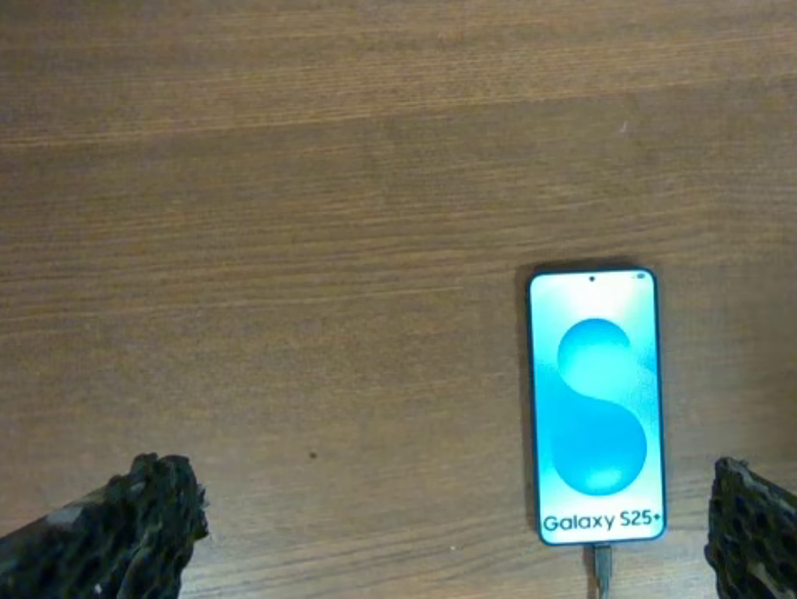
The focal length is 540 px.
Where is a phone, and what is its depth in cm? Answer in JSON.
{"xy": [591, 307], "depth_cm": 31.2}
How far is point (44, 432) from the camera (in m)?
0.306
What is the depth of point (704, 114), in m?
0.327
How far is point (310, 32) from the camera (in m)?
0.315
